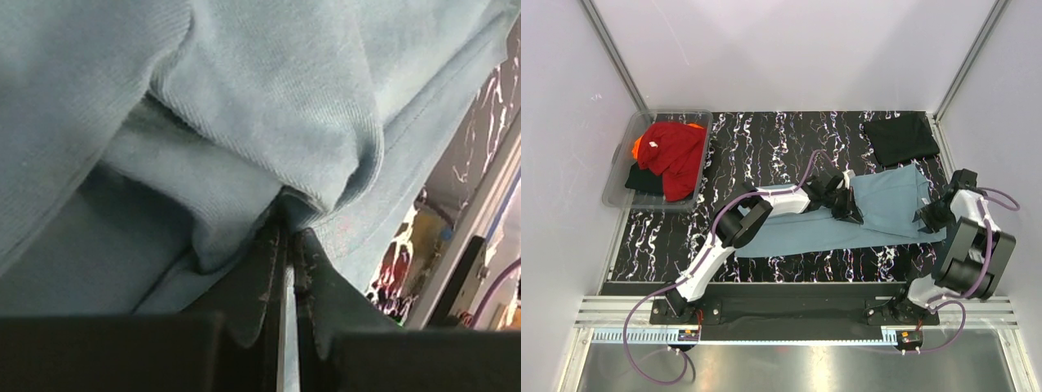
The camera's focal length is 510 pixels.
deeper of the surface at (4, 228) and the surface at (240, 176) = the surface at (240, 176)
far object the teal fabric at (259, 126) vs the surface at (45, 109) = the teal fabric at (259, 126)
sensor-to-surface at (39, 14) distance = 7.8 cm
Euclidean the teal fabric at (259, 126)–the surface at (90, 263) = 4.7 cm
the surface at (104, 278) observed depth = 10.9 cm
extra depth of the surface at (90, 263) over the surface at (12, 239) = 2.2 cm
